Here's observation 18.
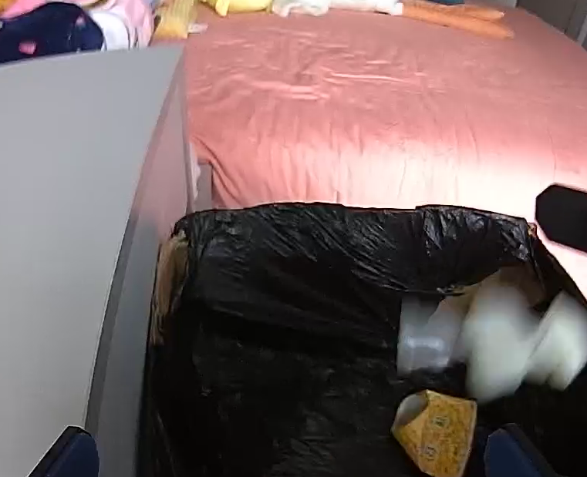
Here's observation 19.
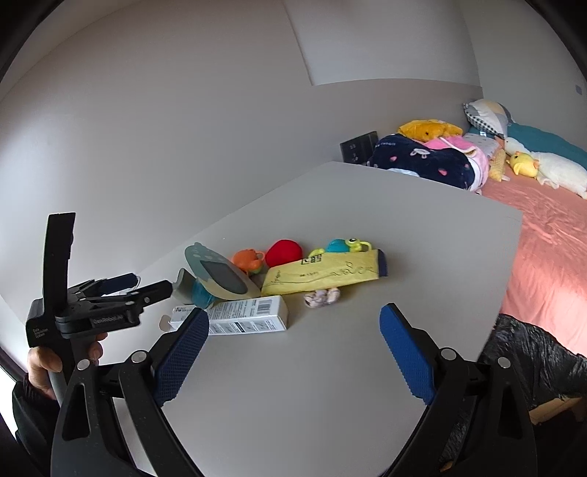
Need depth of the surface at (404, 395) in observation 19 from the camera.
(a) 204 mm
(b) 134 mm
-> b
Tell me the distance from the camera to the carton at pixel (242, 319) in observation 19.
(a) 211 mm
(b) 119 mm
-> a
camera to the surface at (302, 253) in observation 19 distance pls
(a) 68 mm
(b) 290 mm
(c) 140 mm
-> b
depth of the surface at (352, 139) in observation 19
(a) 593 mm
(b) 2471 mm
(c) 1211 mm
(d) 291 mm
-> a
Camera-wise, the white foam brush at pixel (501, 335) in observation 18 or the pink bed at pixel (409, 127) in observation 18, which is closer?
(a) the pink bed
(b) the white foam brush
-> b
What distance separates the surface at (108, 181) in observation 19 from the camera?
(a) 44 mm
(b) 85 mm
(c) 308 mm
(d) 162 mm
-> c
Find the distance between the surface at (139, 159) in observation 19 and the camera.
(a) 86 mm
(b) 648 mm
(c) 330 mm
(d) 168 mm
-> c
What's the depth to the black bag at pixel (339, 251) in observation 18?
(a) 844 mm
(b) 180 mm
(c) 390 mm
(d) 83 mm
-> c
